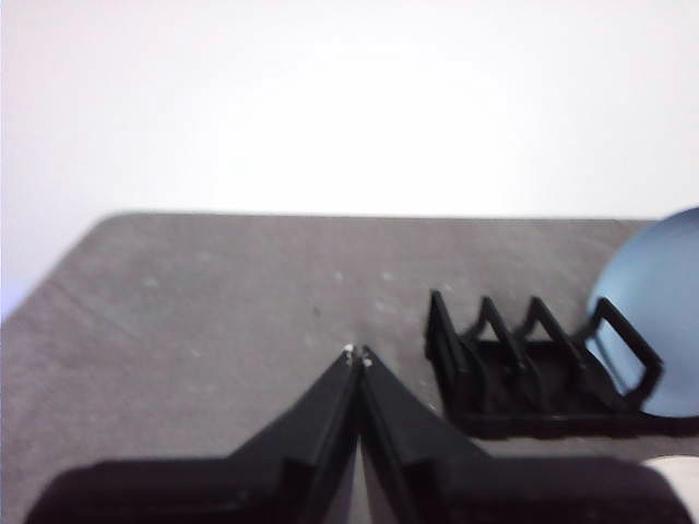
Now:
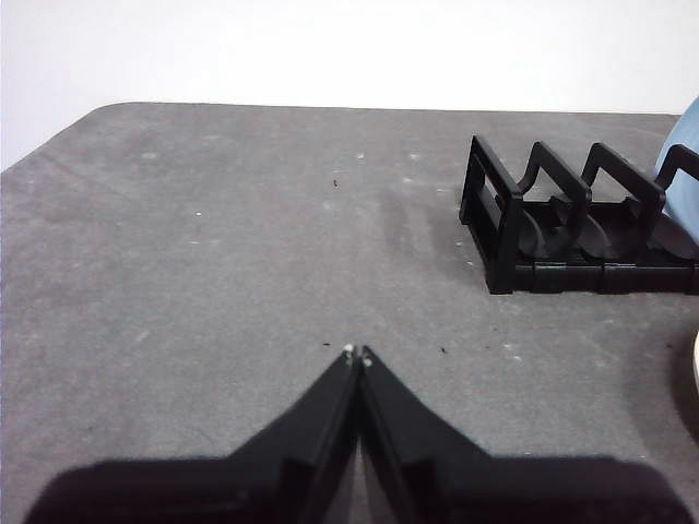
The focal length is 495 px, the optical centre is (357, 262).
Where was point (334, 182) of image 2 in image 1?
[315, 311]
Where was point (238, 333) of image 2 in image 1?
hidden
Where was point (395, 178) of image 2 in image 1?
[369, 304]
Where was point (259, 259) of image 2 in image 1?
[250, 406]
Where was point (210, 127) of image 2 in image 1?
[204, 244]
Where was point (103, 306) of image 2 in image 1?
hidden
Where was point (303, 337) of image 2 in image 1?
hidden
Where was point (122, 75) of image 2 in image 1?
[123, 190]
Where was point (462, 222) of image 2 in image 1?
[426, 357]
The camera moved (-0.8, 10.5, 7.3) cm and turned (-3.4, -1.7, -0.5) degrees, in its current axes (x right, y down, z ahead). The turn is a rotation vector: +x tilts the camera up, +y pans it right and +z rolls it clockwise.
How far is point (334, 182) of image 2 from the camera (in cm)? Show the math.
Same point in image 1: (315, 311)
Lens distortion: small
Without the rotation = (315, 311) rotated by (3.4, 1.7, 0.5) degrees = (330, 281)
Disparity in y = 281 - 182 = 99 px
Pixels from centre = 281 - 262 = 19 px
Depth = (focal length · move down - pixels from centre · move ahead) / disparity = (495 · 10.5 - 19 · 7.3) / 99 = (5197.5 - 138.7) / 99 = 5058.8 / 99 = 51.1 cm
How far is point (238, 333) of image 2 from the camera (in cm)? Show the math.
Same point in image 1: hidden, so can't triangulate
Depth by eye ≈ 31.3 cm
